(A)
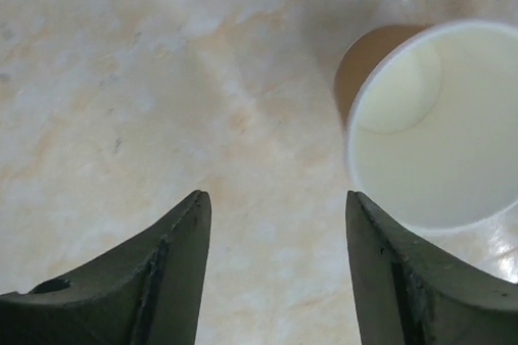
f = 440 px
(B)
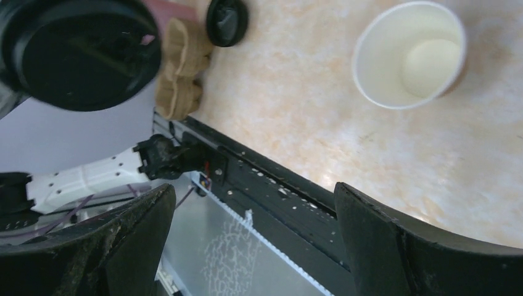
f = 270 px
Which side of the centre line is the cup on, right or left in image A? Right
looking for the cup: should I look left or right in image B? Right
